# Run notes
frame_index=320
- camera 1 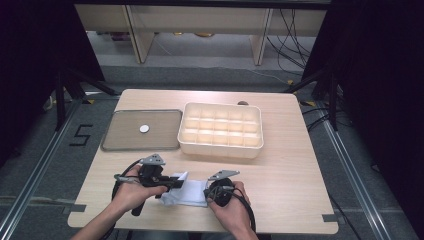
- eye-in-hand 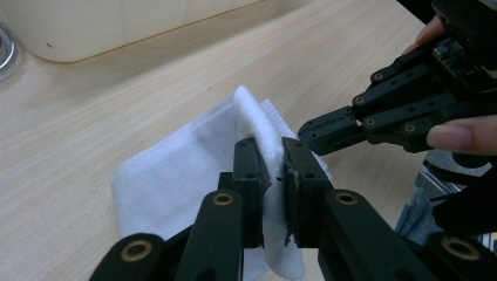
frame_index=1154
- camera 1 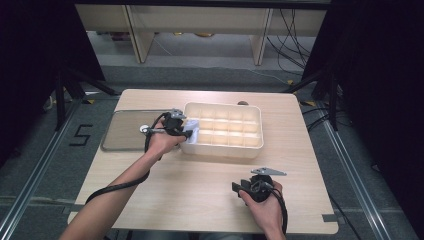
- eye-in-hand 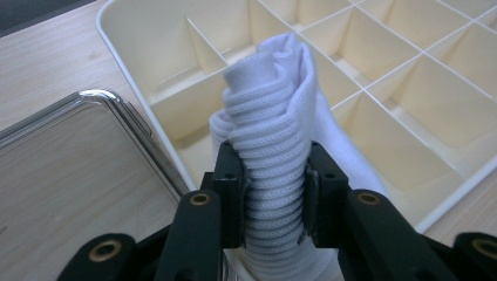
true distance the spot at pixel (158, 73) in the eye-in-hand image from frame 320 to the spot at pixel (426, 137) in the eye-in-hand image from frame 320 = 18.7 cm
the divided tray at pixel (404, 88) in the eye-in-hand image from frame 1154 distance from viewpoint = 19.1 cm
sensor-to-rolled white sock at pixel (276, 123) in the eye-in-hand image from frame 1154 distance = 8.3 cm
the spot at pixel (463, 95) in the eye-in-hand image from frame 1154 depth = 16.0 cm
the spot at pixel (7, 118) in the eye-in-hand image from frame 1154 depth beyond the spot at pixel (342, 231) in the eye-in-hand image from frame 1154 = 13.8 cm
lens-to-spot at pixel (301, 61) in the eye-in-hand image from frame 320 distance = 26.9 cm
